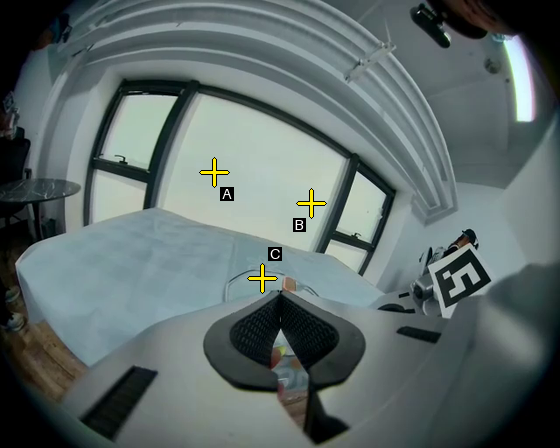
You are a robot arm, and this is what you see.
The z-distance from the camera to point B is 1316 millimeters.
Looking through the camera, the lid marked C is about 438 millimeters away.
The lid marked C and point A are 1003 millimeters apart.
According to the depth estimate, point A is 1030 millimeters from the camera.
